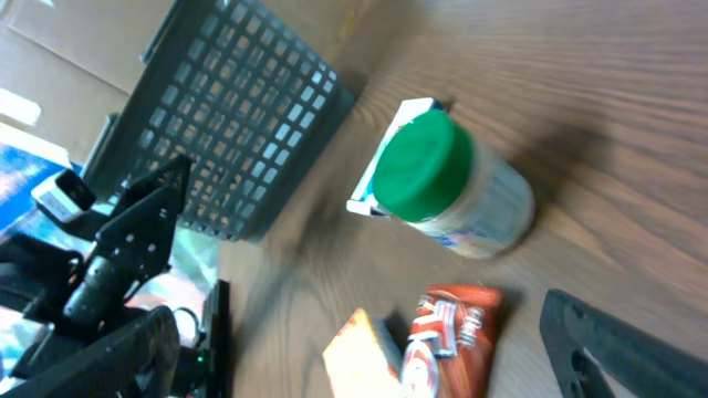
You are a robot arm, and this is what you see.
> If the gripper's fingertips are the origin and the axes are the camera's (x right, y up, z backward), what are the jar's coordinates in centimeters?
(5.1, 4.0, -9.4)
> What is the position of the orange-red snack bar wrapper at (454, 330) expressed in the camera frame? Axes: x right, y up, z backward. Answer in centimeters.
(6.0, -7.7, -20.7)
